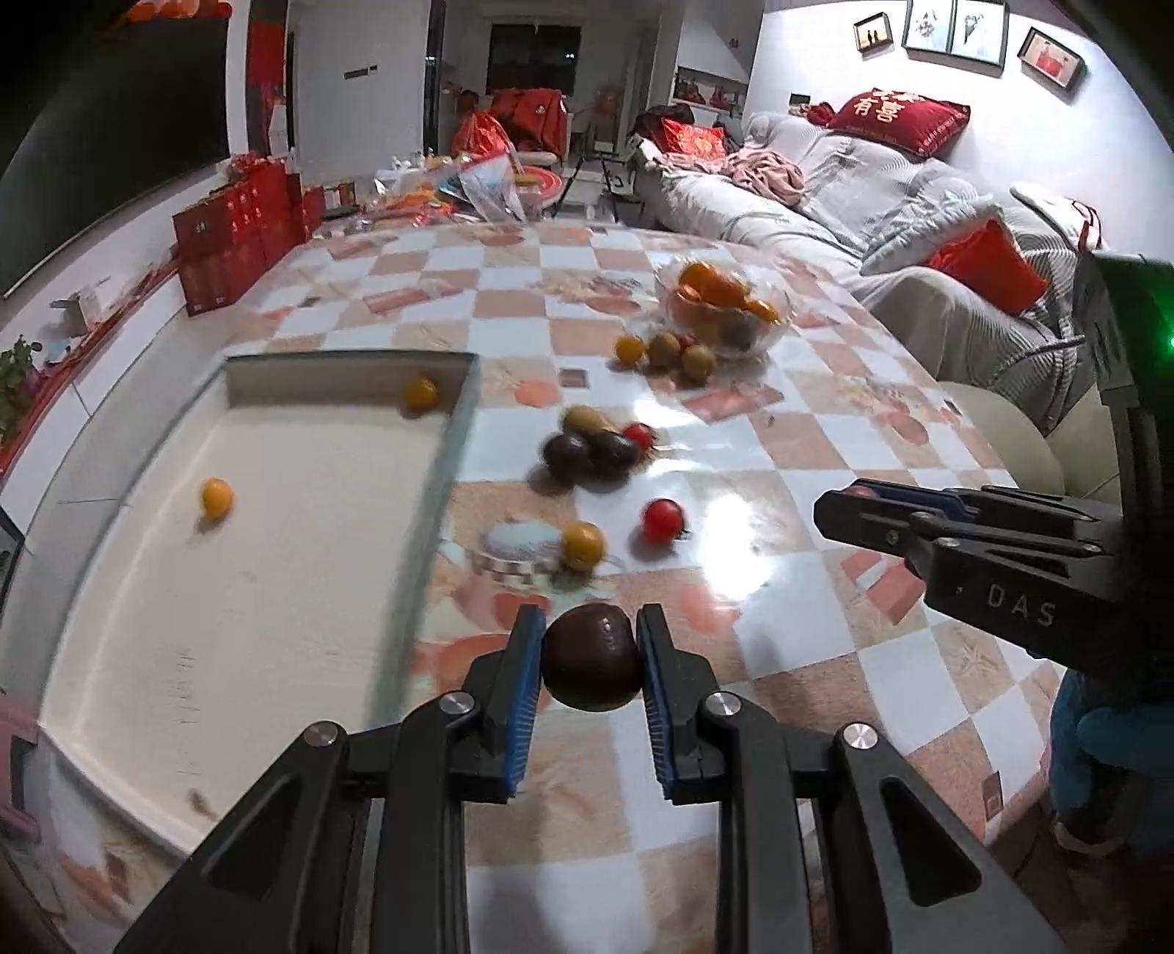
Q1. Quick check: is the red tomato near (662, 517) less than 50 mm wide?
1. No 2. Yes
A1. 2

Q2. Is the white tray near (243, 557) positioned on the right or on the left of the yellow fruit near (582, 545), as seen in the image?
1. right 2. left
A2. 2

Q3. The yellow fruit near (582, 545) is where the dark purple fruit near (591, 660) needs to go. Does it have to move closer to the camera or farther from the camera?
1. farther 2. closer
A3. 1

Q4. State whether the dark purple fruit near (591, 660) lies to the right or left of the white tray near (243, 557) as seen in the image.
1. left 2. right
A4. 2

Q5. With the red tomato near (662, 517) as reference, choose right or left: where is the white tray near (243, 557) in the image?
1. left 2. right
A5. 1

